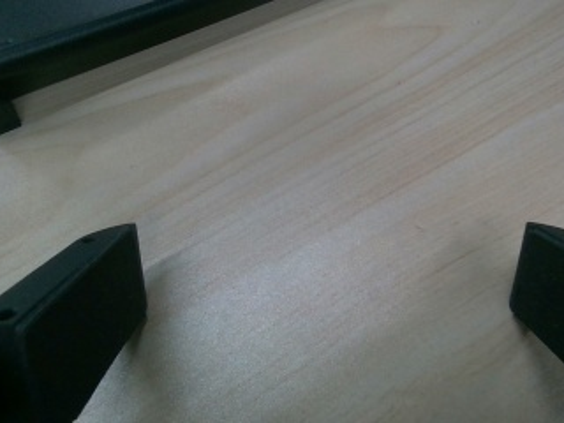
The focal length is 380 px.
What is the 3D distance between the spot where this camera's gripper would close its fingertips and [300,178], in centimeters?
2.9

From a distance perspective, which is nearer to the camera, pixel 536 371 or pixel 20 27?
pixel 536 371

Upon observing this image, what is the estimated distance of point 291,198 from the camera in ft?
0.43

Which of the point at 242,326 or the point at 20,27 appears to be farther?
the point at 20,27

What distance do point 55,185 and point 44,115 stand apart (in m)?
0.03

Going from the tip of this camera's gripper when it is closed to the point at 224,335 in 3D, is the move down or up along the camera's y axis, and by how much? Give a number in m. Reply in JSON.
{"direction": "down", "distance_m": 0.029}

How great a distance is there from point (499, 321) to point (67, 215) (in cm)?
14.2

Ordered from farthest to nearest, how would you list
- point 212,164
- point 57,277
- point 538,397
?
point 212,164 > point 538,397 > point 57,277

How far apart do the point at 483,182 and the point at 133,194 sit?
0.12 m

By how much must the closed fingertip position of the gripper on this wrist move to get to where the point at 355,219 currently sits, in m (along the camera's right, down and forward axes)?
(0.013, -0.005, 0.013)

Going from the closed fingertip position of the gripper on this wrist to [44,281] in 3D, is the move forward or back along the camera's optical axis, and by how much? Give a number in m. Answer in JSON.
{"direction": "back", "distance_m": 0.046}

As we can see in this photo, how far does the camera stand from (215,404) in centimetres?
10.5

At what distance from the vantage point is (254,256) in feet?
0.40

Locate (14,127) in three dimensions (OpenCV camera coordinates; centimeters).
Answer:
(-10.1, -3.2, 14.5)

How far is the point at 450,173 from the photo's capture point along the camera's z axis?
134 mm

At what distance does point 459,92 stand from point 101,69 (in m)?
0.15

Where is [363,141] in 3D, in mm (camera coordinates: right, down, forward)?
(30, -25, 139)

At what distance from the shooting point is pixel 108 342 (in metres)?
0.08

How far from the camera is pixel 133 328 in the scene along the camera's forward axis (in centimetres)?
8.7

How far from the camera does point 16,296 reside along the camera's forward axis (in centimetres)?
6.3

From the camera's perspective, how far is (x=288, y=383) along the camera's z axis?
106mm

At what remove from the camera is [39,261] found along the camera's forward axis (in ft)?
0.40

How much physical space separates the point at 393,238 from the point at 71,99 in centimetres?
13.4

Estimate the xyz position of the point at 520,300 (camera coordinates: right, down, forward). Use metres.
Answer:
(0.057, 0.021, 0.090)

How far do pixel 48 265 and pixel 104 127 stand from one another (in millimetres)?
87

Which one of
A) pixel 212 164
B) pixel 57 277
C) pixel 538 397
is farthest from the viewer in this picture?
pixel 212 164

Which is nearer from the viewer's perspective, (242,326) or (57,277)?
(57,277)
